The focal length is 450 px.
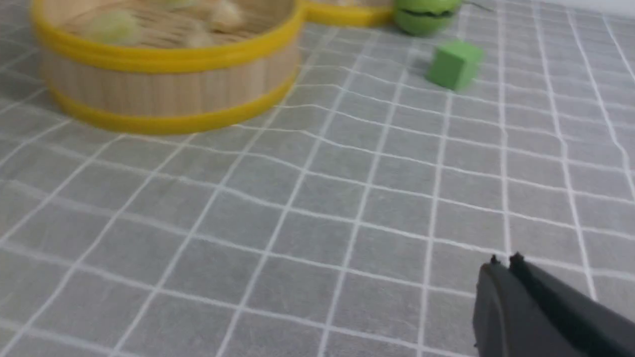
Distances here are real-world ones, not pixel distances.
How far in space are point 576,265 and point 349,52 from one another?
0.31m

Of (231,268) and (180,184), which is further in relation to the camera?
(180,184)

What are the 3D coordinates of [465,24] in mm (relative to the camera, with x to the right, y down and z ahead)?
(187, -194, 576)

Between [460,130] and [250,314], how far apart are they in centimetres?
24.5

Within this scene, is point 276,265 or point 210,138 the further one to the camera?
point 210,138

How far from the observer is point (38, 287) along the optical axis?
246 millimetres

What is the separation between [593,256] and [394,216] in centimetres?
12.7

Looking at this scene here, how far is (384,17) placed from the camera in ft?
1.78

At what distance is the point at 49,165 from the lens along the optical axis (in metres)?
0.32

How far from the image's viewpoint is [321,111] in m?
0.40

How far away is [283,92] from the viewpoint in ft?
1.33

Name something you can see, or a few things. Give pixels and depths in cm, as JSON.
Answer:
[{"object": "green cube", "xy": [453, 64], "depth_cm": 42.8}]

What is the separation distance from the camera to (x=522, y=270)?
0.332 feet

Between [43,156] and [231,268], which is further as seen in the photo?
[43,156]

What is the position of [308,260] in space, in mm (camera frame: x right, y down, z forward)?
(-6, 49, 270)

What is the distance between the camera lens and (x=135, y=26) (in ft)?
1.33

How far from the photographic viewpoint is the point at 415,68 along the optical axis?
473 mm

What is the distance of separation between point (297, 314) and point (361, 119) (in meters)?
0.20
